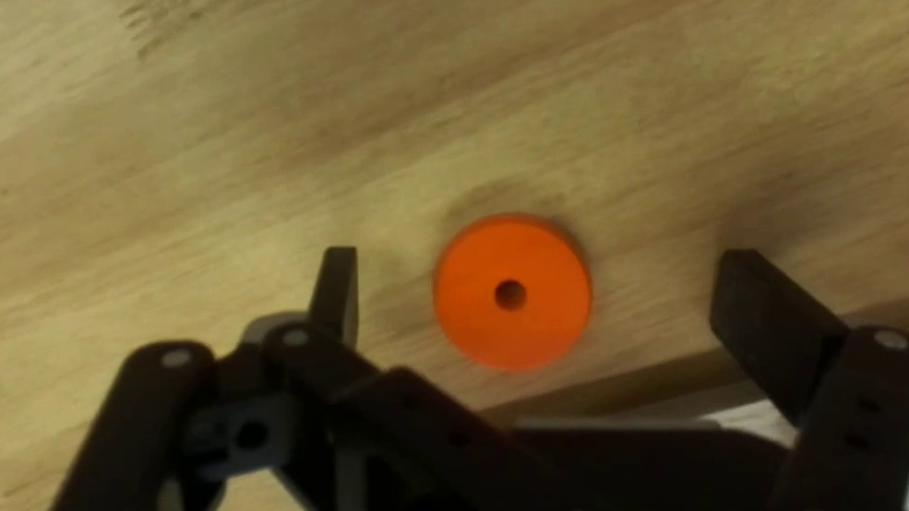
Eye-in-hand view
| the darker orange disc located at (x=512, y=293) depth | 163 mm |
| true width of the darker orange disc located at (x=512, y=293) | 36 mm |
